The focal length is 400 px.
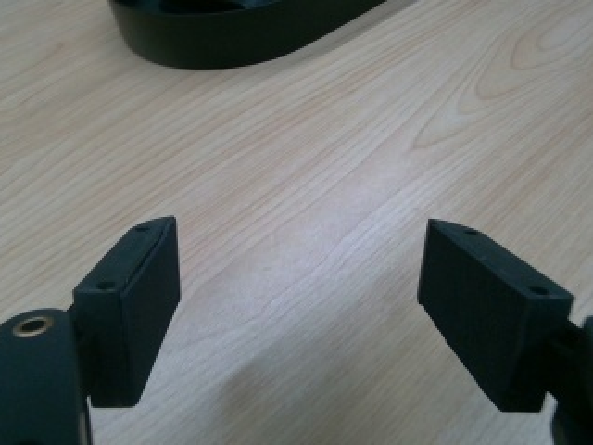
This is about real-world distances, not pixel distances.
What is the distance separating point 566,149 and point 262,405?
155mm

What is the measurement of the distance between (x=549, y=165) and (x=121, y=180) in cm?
17.8

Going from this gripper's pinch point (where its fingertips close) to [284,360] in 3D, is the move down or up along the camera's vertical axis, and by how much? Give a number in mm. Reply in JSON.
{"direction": "down", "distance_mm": 35}

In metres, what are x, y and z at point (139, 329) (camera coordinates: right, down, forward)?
(-0.029, 0.020, 0.072)

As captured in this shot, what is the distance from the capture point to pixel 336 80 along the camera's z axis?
0.21 metres

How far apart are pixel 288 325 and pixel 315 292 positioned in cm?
1.5

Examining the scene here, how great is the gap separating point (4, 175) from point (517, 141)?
0.23m

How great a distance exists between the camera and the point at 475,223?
0.15 metres

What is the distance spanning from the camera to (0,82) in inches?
8.94

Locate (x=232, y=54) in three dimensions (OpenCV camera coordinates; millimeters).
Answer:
(-35, -90, 214)

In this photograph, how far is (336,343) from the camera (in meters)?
0.13

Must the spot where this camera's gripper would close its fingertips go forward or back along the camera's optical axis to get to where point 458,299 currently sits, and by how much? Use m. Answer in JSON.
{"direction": "back", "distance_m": 0.026}

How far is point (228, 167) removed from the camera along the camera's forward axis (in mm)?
176

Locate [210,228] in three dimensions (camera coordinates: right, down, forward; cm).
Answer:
(-3.4, 0.3, 15.6)

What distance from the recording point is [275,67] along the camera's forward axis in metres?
0.22

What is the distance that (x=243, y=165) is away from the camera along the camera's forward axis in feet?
0.58

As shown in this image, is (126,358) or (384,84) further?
(384,84)

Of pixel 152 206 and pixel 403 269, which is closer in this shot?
pixel 403 269

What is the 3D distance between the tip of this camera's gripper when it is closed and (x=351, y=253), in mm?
39

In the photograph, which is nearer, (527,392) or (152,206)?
(527,392)

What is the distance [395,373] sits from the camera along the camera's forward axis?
0.398 feet

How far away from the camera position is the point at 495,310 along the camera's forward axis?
0.08m

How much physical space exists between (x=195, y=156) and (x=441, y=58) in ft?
0.45

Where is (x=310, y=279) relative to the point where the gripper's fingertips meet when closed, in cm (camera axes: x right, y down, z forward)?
(0.5, 1.2, 2.7)

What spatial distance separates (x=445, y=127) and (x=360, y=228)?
68 mm

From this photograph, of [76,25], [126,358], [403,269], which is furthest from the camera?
[76,25]

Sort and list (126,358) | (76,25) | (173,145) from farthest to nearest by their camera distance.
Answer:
(76,25)
(173,145)
(126,358)
